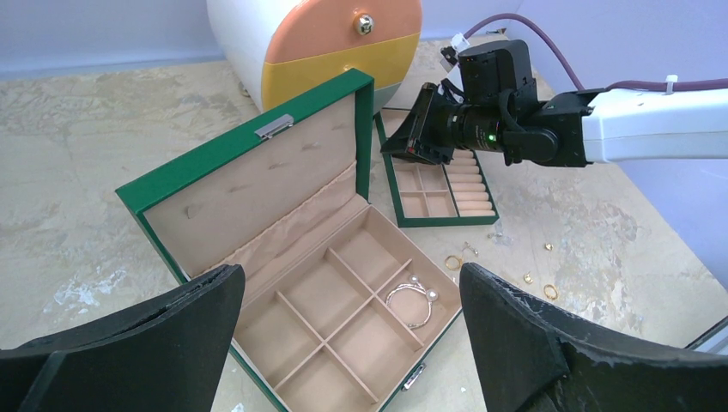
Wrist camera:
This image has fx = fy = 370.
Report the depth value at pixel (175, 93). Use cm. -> 55.8cm.
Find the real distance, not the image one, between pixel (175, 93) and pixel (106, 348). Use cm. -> 58.3cm.
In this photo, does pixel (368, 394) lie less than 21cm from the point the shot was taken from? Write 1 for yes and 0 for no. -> 0
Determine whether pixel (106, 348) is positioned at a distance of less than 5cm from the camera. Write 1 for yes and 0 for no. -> 0
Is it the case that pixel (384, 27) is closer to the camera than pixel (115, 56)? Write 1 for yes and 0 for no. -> 1
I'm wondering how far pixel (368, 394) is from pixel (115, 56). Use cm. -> 61.2cm.
